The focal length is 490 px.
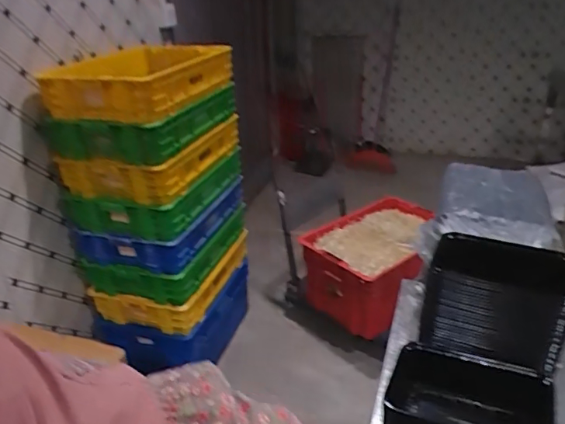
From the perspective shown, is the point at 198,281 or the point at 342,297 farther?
the point at 342,297

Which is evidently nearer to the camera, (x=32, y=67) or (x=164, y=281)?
(x=32, y=67)

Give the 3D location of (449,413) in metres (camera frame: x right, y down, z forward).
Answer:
(0.220, 0.265, 0.639)

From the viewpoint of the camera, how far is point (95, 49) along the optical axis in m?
1.584

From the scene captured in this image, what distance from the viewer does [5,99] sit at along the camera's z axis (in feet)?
4.309

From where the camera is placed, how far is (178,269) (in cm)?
153.9

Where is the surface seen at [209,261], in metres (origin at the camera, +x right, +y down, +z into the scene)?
(-0.262, 0.178, 1.750)

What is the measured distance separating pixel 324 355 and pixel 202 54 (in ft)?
4.232

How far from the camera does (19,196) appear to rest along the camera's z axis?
1.395 meters

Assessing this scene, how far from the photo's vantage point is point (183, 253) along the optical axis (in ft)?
5.095

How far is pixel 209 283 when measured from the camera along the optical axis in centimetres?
174.9

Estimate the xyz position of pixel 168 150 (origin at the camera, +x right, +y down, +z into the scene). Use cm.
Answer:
(-32.9, -17.8, 140.2)

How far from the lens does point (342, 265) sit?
1835mm

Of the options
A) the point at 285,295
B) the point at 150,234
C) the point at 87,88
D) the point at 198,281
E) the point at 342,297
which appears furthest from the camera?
the point at 285,295

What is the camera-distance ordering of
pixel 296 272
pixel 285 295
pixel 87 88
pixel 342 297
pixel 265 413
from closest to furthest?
pixel 265 413 → pixel 87 88 → pixel 342 297 → pixel 285 295 → pixel 296 272

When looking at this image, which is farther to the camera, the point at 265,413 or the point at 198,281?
the point at 198,281

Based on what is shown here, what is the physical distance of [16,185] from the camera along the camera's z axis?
4.514 ft

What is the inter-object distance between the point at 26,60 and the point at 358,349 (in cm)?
152.7

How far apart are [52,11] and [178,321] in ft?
3.404

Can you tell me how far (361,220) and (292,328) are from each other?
57.2 cm

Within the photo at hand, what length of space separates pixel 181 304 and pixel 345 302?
26.36 inches

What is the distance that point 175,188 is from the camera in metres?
1.448

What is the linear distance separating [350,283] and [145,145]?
94.2 centimetres
